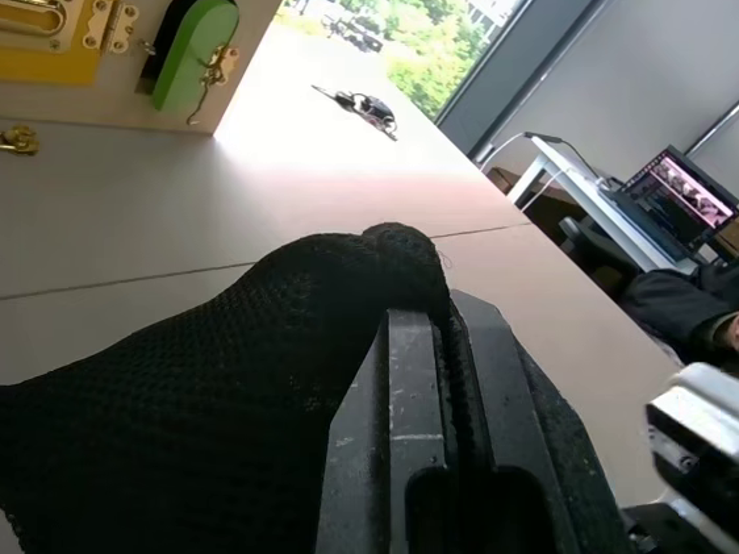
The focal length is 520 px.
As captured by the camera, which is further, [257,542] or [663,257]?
[663,257]

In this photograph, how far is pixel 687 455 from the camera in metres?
0.157

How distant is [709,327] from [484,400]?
870 mm

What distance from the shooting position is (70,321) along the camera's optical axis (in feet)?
0.684

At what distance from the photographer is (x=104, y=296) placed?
22.6cm

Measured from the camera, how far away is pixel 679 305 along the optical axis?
0.837 m

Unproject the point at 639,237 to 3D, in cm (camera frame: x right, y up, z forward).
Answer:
(64.4, 9.4, 121.3)

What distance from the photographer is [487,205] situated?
62.6cm

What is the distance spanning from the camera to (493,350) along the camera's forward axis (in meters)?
0.072

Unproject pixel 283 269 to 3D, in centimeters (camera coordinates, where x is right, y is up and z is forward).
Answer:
(-1.8, 0.2, 11.3)

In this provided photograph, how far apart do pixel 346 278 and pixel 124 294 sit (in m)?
0.172

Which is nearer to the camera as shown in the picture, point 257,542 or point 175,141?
point 257,542

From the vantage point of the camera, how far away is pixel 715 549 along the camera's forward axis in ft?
0.581

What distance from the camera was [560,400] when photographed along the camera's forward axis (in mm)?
66

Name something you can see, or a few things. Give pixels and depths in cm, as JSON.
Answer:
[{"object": "pouch", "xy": [187, 411], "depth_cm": 9.5}]

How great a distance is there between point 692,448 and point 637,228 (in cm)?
124.8

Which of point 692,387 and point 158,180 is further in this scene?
point 158,180

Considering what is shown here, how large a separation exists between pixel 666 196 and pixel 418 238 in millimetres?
1518
